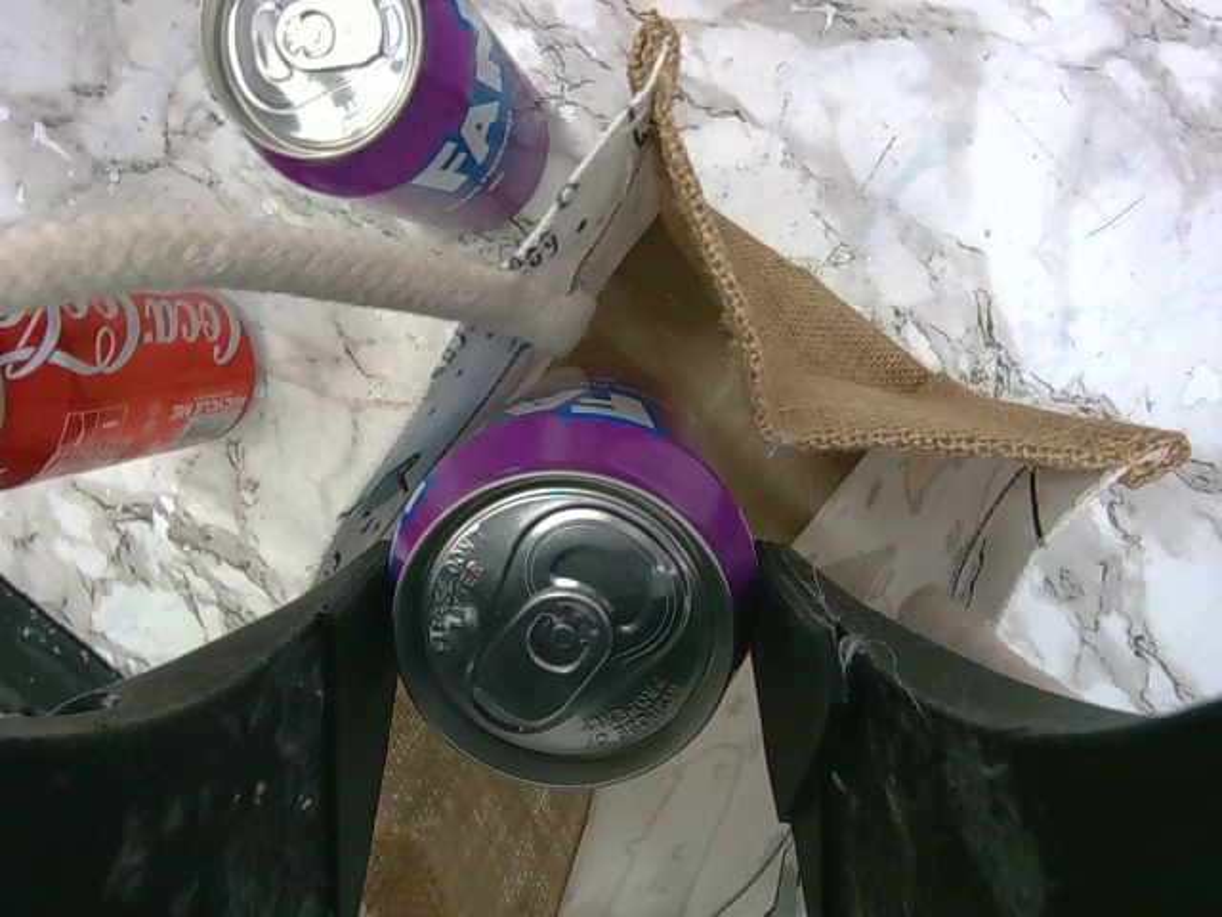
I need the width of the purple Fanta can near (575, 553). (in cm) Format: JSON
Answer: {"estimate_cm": 6.1}
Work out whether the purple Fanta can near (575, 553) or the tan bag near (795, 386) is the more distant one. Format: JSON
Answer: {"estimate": "tan bag"}
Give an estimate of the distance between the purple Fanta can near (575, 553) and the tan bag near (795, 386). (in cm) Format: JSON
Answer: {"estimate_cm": 6.3}
